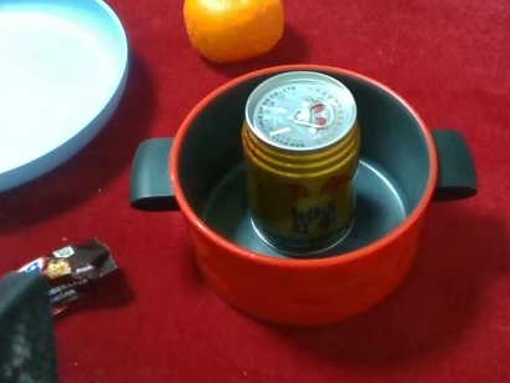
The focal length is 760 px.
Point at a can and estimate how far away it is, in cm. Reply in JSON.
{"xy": [299, 164], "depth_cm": 38.9}
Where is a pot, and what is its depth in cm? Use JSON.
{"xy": [307, 277], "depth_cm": 37.2}
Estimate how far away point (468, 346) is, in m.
0.412
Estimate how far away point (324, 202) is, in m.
0.413
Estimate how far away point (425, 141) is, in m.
0.419
